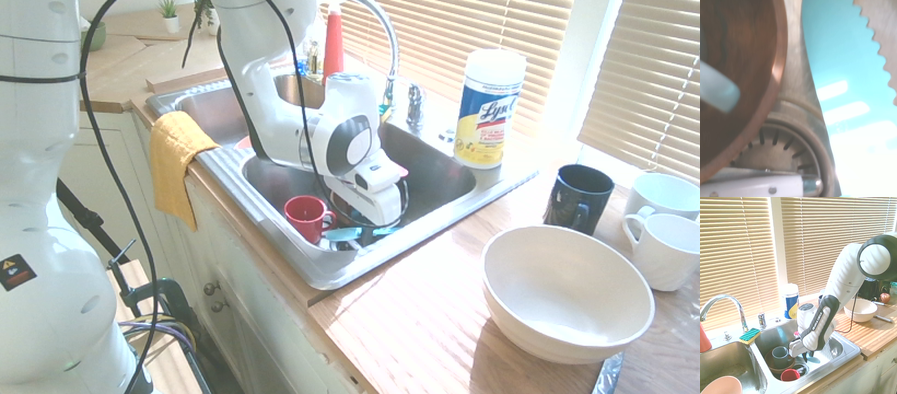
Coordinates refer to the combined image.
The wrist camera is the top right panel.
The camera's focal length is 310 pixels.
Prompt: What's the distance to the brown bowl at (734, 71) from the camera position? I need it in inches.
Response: 7.8 in.

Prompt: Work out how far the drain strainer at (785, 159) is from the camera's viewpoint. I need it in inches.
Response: 8.8 in.

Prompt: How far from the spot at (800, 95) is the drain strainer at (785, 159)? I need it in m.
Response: 0.048 m.

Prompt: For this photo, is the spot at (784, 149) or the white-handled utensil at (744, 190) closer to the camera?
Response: The white-handled utensil at (744, 190).

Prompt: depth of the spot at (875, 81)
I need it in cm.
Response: 21.3 cm.

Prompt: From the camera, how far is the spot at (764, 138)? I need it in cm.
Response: 22.5 cm.

